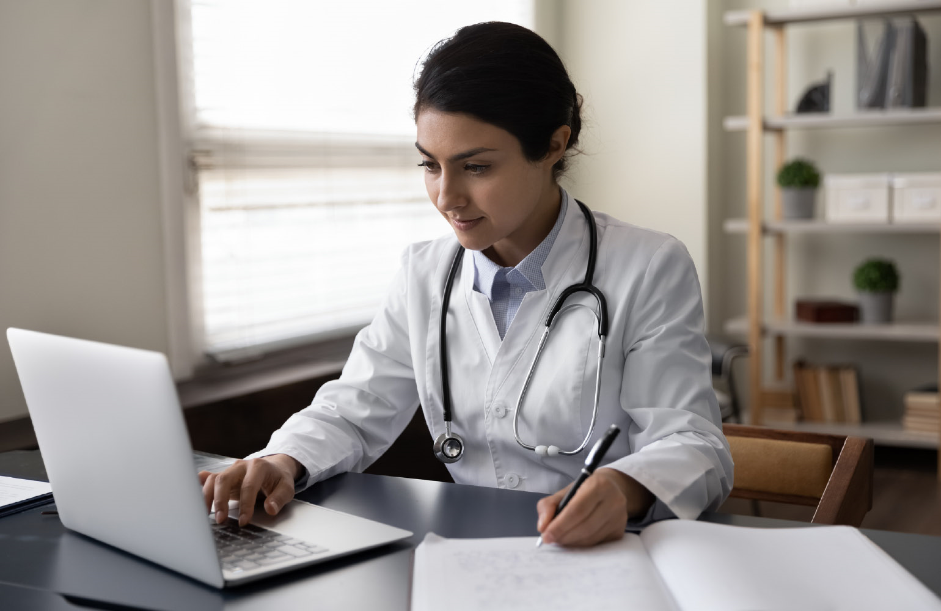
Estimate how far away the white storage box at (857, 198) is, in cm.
342.6
